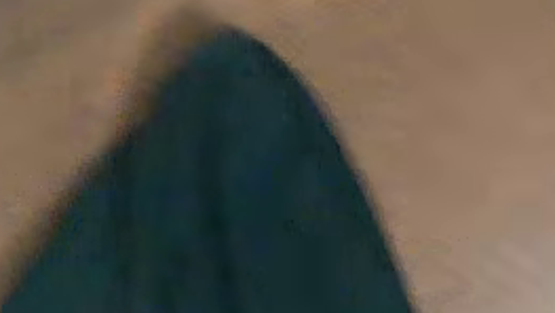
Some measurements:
The spot at pixel (155, 263) appears at a camera distance of twelve inches.
The spot at pixel (420, 221) appears at a camera distance of eleven inches.
The spot at pixel (264, 199) appears at a camera distance of twelve inches.
The spot at pixel (239, 64) appears at a camera distance of twelve inches.
The spot at pixel (9, 229) appears at a camera distance of twelve inches.
The spot at pixel (311, 123) appears at a camera distance of twelve inches.
